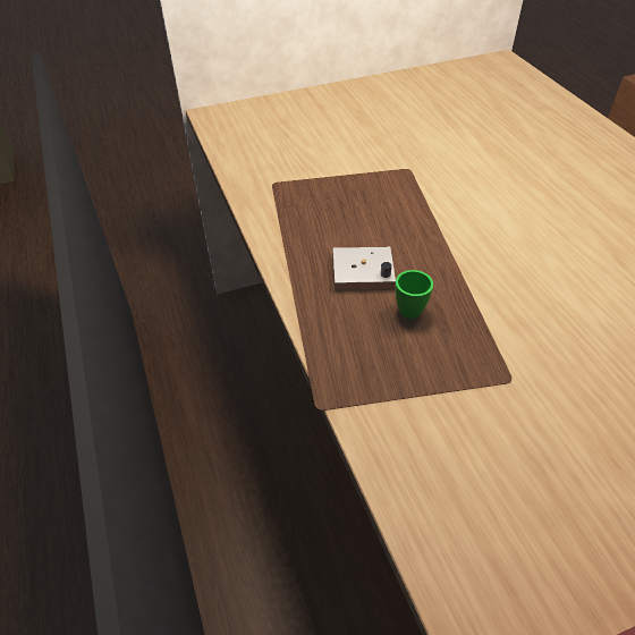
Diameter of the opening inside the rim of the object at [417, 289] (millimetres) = 59
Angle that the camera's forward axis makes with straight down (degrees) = 43
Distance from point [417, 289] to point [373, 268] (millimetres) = 106
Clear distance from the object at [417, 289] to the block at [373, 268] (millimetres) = 33
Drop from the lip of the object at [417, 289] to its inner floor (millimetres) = 68
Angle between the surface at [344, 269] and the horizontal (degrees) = 0
